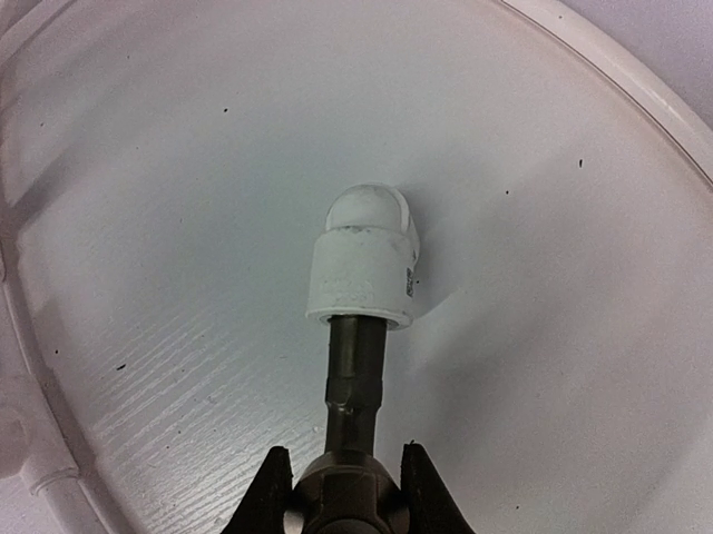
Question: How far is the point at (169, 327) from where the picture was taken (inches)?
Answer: That's 7.0 inches.

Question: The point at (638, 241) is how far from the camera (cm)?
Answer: About 16.8 centimeters.

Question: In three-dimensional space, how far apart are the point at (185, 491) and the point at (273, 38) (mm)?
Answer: Estimated: 282 millimeters.

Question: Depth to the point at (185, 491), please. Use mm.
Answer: Roughly 154 millimeters.

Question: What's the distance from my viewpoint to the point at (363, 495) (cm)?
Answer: Around 7.5 centimeters.

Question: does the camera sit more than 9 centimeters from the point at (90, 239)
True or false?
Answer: true

